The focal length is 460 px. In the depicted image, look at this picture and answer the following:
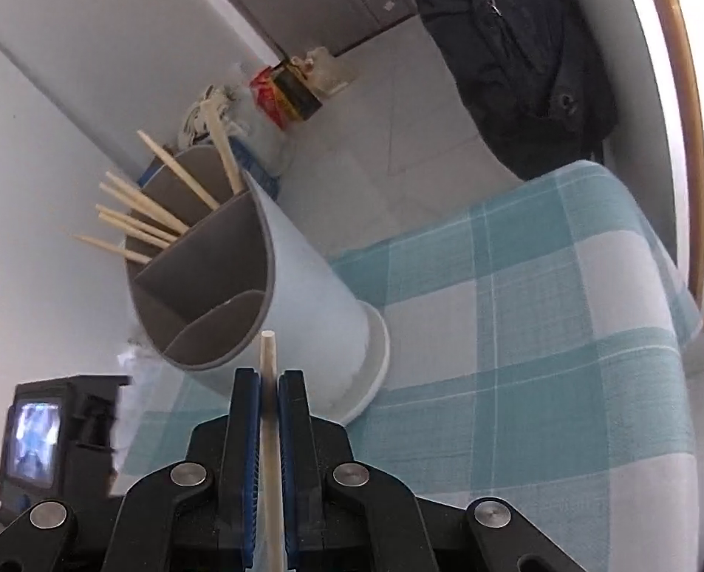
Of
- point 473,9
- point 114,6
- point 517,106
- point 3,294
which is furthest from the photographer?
point 114,6

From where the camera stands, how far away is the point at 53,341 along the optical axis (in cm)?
99.5

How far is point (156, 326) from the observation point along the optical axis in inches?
10.49

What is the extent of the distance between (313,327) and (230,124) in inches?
54.73

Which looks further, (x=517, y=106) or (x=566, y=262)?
(x=517, y=106)

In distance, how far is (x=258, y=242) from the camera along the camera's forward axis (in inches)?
10.20

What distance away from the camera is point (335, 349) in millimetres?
261

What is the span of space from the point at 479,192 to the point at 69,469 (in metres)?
0.994

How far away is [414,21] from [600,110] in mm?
1991

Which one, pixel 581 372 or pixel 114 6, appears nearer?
pixel 581 372

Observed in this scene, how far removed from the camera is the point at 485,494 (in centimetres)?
20.7

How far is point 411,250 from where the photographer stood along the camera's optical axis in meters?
0.363

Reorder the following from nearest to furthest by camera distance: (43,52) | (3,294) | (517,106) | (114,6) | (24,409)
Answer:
1. (24,409)
2. (517,106)
3. (3,294)
4. (43,52)
5. (114,6)

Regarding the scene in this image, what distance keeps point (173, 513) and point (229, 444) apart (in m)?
0.022

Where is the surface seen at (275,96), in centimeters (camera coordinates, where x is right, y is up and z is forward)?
(-31.6, 82.9, 185.4)

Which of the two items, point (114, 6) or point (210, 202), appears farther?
point (114, 6)

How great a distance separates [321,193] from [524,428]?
126.5 centimetres

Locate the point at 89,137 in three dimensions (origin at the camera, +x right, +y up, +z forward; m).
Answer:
(-0.848, 0.488, 1.256)

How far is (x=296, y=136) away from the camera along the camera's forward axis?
1866mm

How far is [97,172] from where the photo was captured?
1.234 meters

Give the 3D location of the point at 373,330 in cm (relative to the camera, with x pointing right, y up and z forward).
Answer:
(1.4, -2.9, 29.7)

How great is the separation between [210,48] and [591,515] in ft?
7.751

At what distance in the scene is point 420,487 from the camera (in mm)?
231
